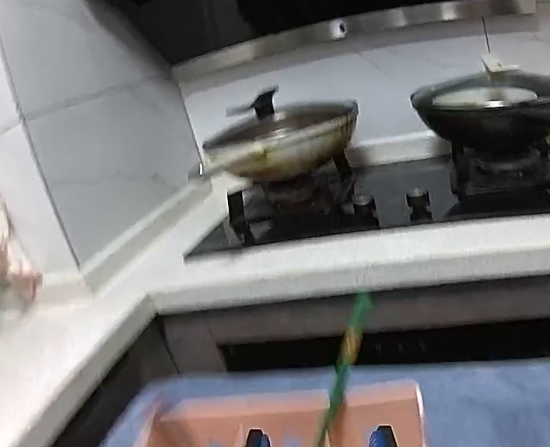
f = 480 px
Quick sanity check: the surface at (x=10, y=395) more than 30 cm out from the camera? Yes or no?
Yes.
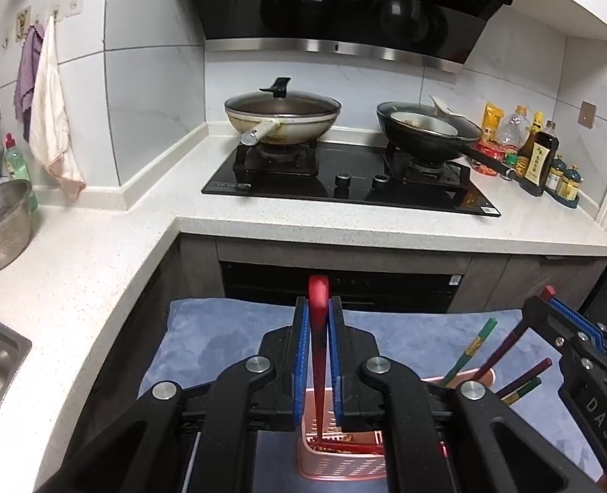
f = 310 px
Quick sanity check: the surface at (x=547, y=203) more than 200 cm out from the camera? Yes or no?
No.
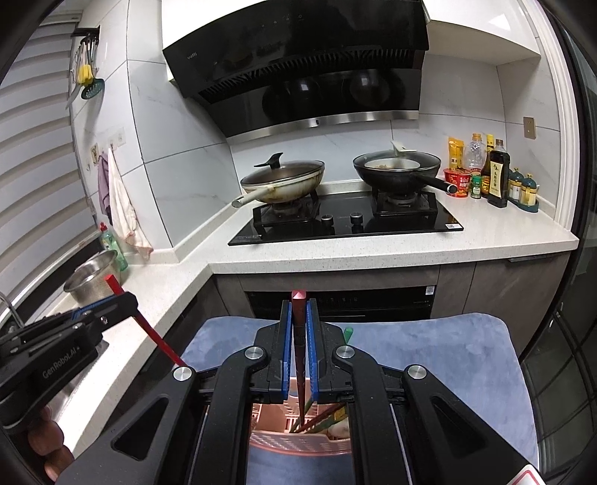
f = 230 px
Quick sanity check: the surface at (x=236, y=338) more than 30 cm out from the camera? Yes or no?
Yes.
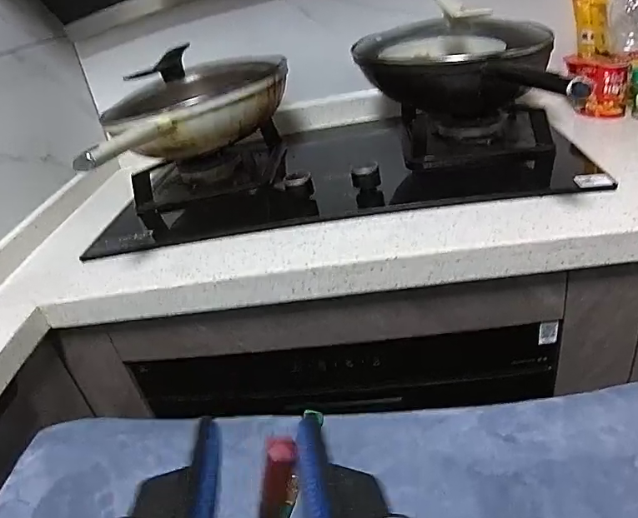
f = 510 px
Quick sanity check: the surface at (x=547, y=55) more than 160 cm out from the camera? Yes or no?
No.
